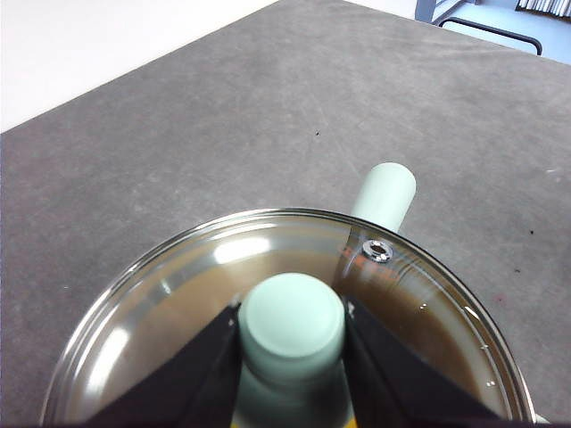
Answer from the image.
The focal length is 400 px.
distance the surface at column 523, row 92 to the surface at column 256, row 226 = 0.513 metres
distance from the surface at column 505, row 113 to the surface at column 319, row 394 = 0.508 metres
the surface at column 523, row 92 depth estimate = 0.545 metres
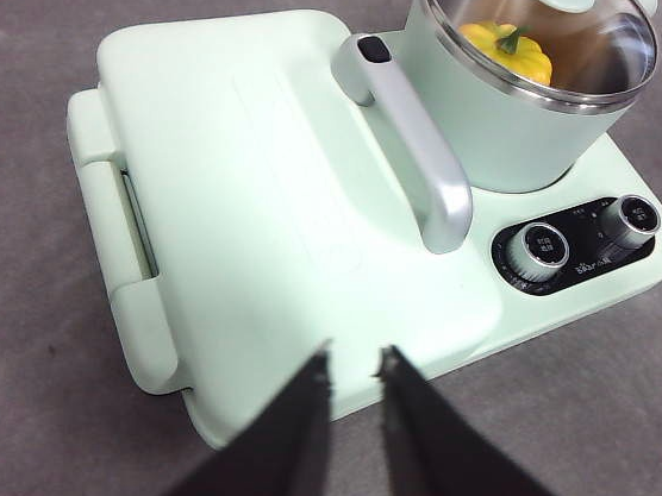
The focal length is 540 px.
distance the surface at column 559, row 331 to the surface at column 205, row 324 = 0.261 metres
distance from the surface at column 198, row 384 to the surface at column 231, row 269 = 0.056 metres
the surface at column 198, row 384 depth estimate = 0.247 metres
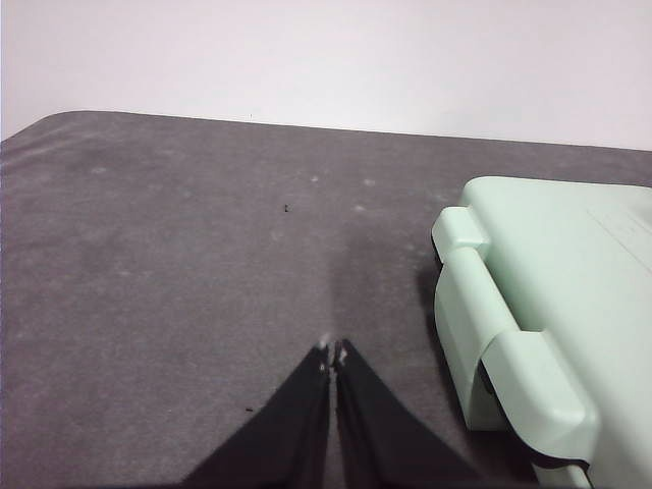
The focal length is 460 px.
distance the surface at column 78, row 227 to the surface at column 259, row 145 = 0.272 metres
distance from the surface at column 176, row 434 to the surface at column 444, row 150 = 0.530 metres
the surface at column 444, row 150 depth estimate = 0.653 metres
